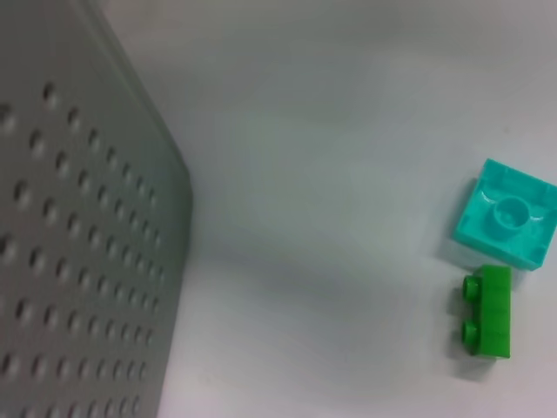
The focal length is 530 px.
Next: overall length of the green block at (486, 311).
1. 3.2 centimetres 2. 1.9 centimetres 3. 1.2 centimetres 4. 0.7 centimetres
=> 1
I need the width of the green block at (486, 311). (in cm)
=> 1.5 centimetres
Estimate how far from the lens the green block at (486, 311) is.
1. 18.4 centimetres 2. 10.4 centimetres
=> 1
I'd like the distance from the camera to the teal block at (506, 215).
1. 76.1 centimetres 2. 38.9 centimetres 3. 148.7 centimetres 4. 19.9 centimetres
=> 4
